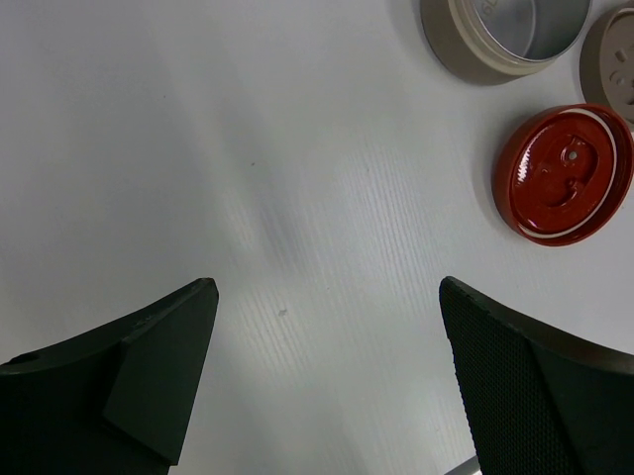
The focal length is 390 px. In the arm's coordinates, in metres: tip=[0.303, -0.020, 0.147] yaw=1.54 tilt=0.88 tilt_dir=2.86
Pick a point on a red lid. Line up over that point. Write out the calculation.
Red lid: at (565, 168)
Going straight down, the gripper lands at: (274, 261)
Offset right in the picture: about 0.244 m
Offset up in the picture: about 0.073 m
Picture right, in the arm's axes = (cos(yaw), sin(yaw)) = (cos(1.54), sin(1.54)) = (0.031, 1.000)
Picture up, in the arm's axes = (-sin(yaw), cos(yaw)) = (-1.000, 0.031)
Move = offset right * picture right + offset up * picture up = 0.244 * (0.031, 1.000) + 0.073 * (-1.000, 0.031) = (-0.065, 0.246) m
New position = tip + move = (0.303, -0.020) + (-0.065, 0.246) = (0.238, 0.226) m
Distance to move = sqrt((-0.065)^2 + 0.246^2) = 0.254 m
Lined up before the move (within 0.02 m)? 0.254 >= 0.02, so no
